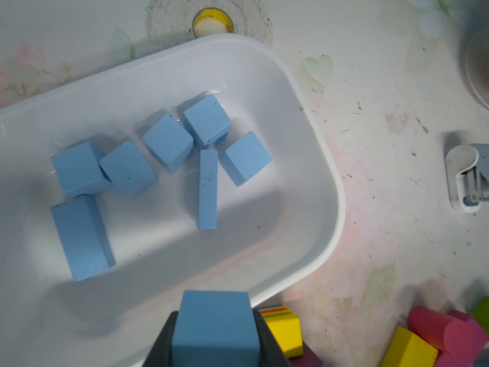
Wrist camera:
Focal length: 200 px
### Project the fingertip-to-yellow block seen at x=409, y=352 vector onto the approach axis: how long is it?
4.3 cm

### Side offset from my fingertips to the blue block seen at x=77, y=219?
Left by 10.9 cm

### Does the TCP fall short of the white tray seen at x=18, y=317 after 1.4 cm along its heading? Return a boolean.
True

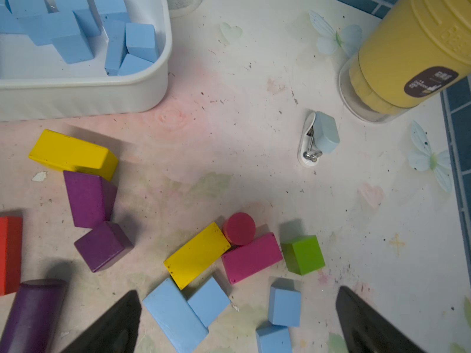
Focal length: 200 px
### Project the fingertip-to-blue cube seen at x=139, y=38 vector onto the approach axis: how long is it?
20.3 cm

### Side offset from my fingertips to the blue cube seen at x=139, y=38?
Left by 10.8 cm

### Does the TCP fall short of the yellow rectangular brick seen at x=204, y=249 after 4.8 cm along its heading? Return a boolean.
True

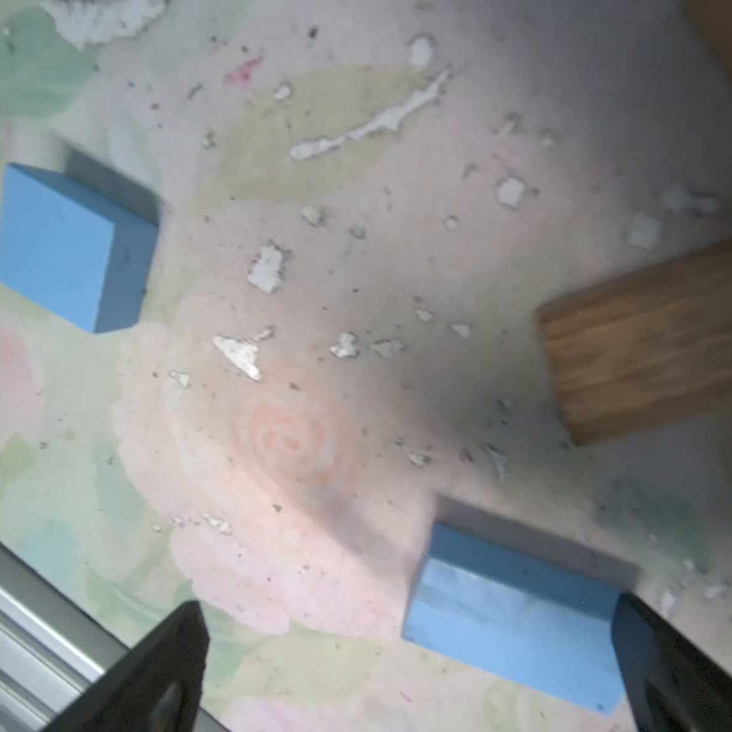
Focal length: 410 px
### Project the fingertip-to-blue brick seen at x=521, y=618 vector onto the approach axis: how long is it?
0.8 cm

### Side offset from my fingertips to the blue brick seen at x=521, y=618?
Right by 3.1 cm

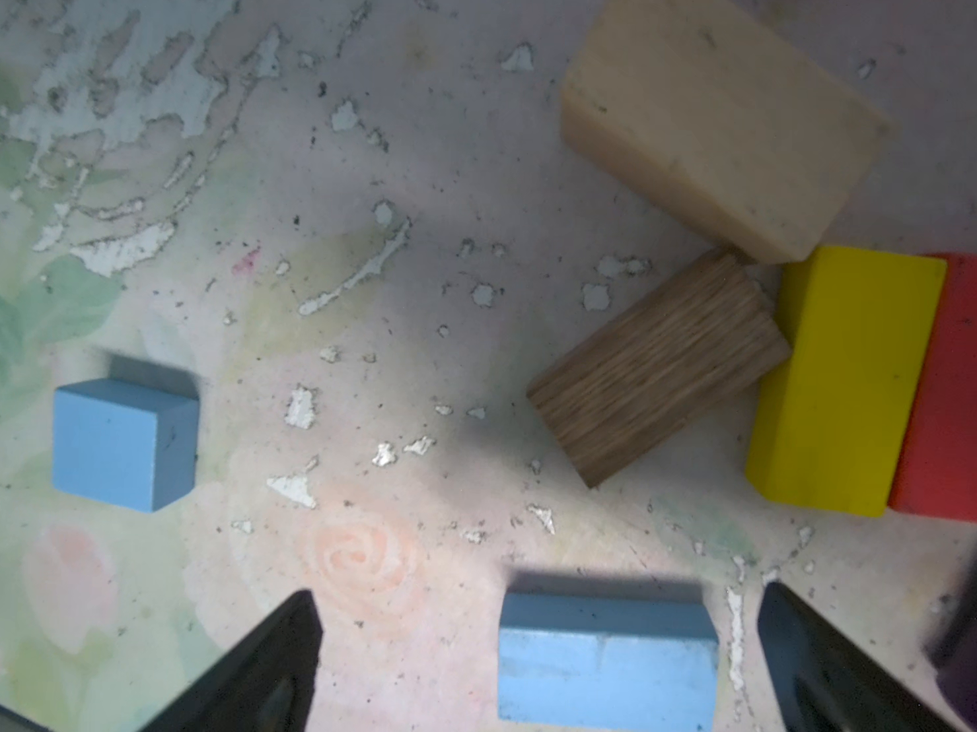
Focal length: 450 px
### Project the fingertip-to-blue cube seen at x=123, y=430 vector onto the approach axis: how long is it?
3.6 cm

### Side offset from my fingertips to the blue brick seen at x=612, y=664?
Right by 2.2 cm

